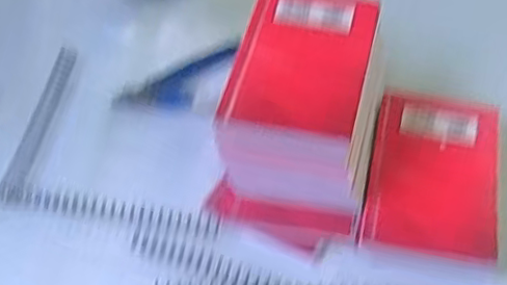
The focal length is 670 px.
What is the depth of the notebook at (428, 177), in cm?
43.8
